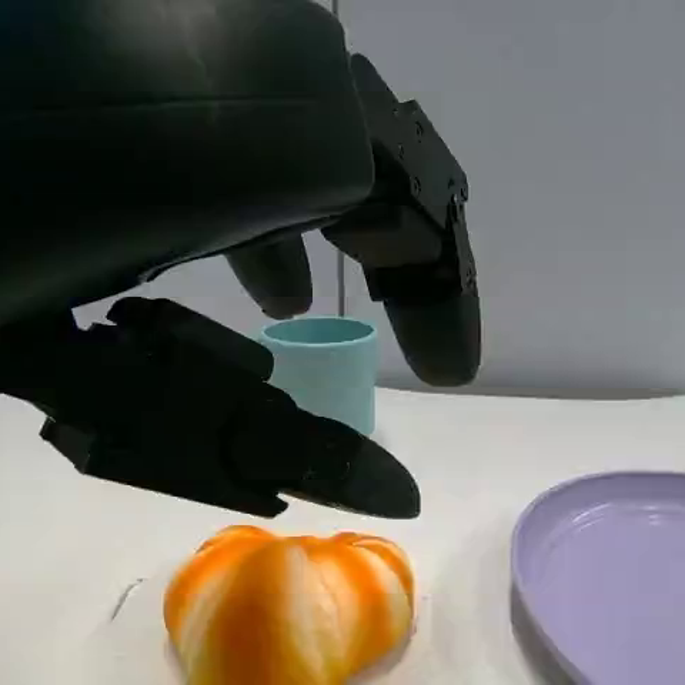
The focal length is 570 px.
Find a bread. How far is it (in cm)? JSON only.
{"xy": [291, 607], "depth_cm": 20.7}
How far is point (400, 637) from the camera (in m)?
0.232
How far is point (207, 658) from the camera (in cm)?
20.1
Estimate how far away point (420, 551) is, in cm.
30.5
